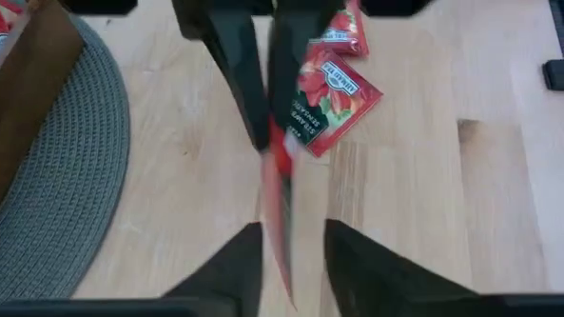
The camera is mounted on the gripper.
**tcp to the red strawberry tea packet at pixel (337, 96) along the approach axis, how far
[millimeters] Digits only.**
139

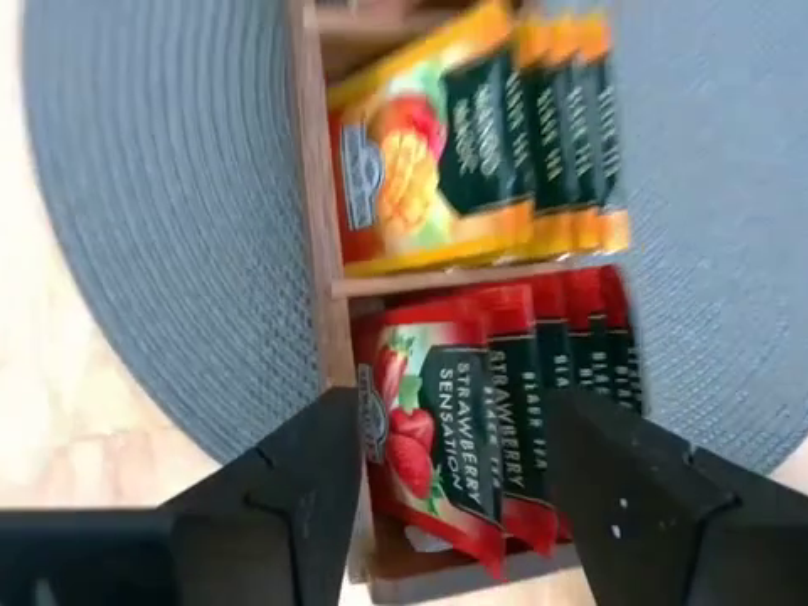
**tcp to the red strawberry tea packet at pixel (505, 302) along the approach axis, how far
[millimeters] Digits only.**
24

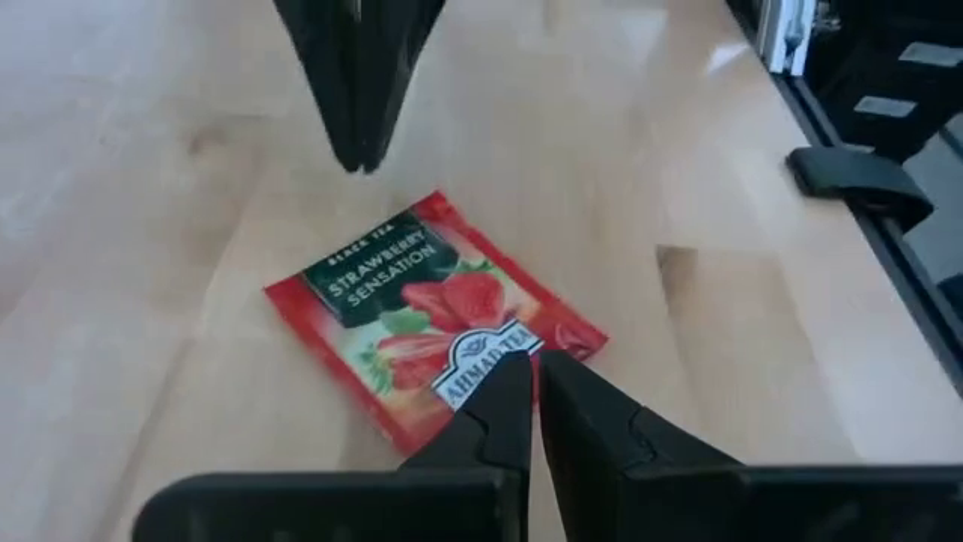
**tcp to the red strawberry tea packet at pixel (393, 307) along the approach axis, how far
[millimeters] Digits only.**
33

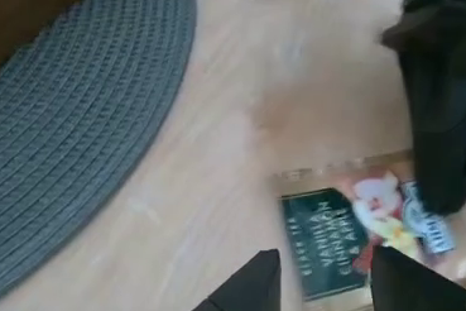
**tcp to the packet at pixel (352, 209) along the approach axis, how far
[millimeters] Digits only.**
65

